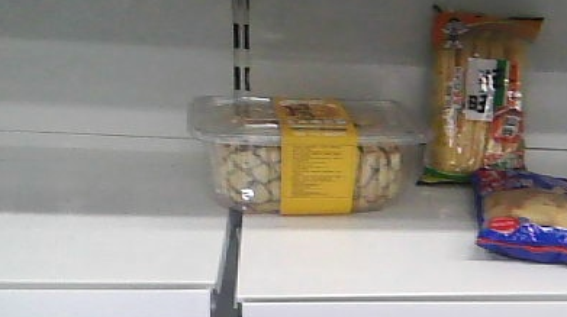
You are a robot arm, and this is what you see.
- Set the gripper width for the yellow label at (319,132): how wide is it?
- The real width of the yellow label at (319,132) is roughly 72 millimeters.
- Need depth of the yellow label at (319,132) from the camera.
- The yellow label at (319,132) lies at roughly 683 millimeters from the camera.
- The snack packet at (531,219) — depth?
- The picture puts the snack packet at (531,219) at a depth of 672 millimeters.
